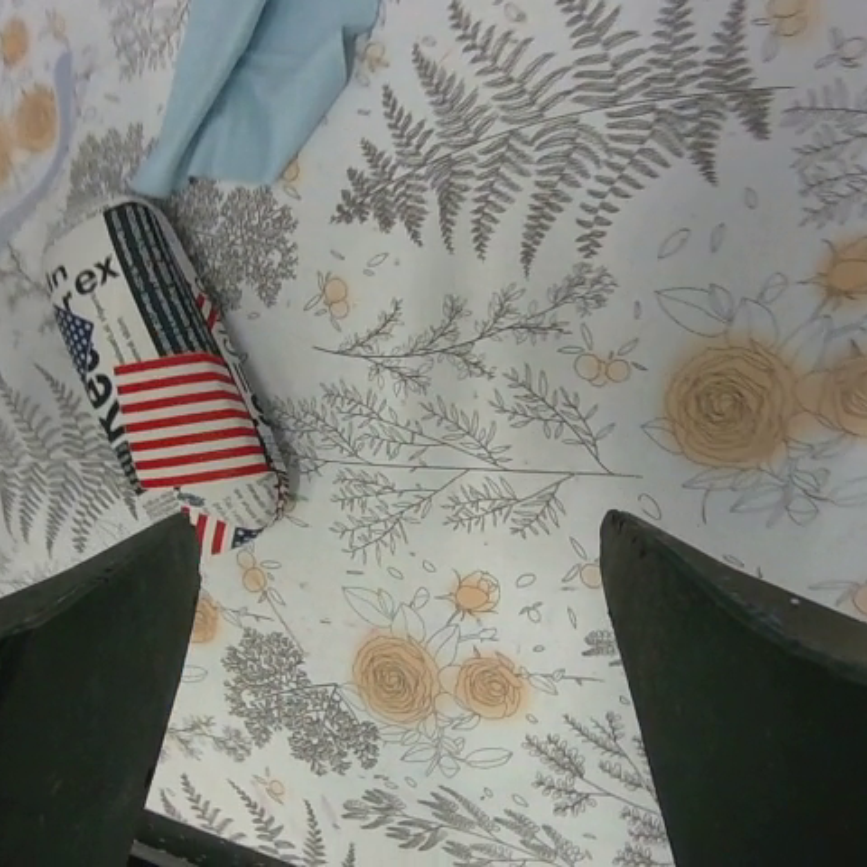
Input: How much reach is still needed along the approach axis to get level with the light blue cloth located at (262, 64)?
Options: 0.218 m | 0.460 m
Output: 0.218 m
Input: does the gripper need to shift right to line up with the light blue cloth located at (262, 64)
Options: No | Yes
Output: No
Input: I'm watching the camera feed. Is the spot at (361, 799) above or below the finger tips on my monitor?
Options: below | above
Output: below
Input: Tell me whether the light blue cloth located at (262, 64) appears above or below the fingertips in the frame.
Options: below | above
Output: above
